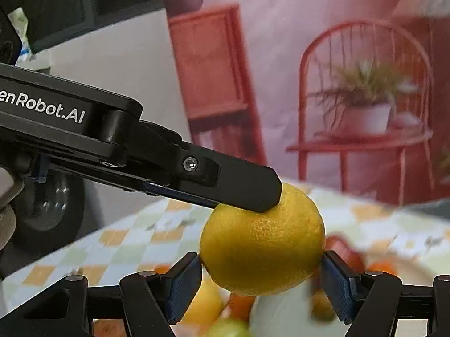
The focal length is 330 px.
> How long would the lemon at <252, 254> be if I held it up to a ruler?
(1) 5.2 centimeters (2) 1.9 centimeters (3) 3.2 centimeters (4) 1.2 centimeters
(1)
> Depth reading at the green fruit at <227, 333>?
(1) 16.4 centimeters (2) 46.0 centimeters (3) 27.5 centimeters (4) 9.8 centimeters
(3)
